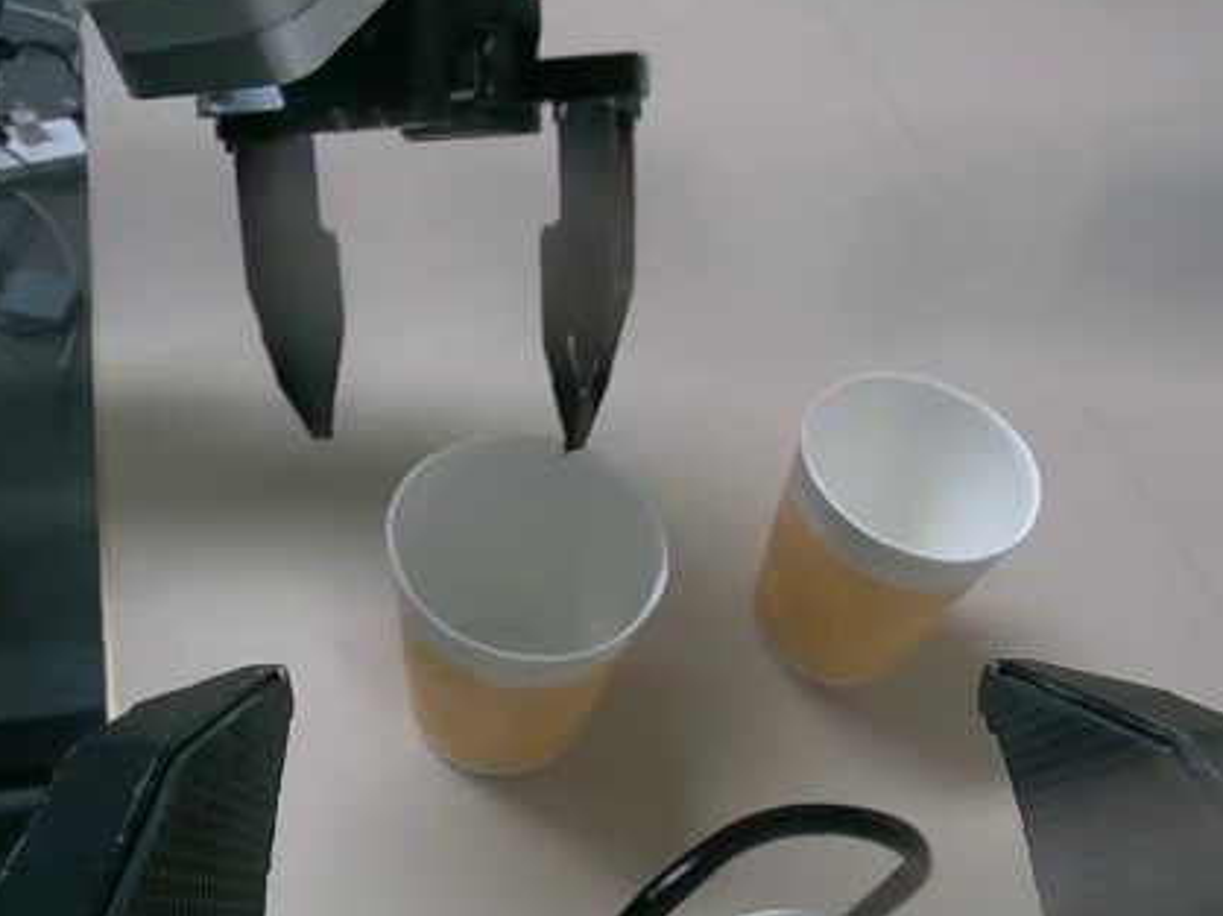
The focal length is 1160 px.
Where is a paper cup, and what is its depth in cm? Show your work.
Location: (528, 551)
Endpoints: (528, 440), (528, 771)
Apparent size = 771 − 440 = 331 px
Actual size ≈ 9.7 cm
Distance from the camera = focal length × actual size ÷ apparent size = 1160 × 9.7 ÷ 331 = 34.0 cm
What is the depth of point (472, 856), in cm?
33.5
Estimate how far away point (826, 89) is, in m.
0.584
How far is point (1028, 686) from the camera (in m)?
0.096
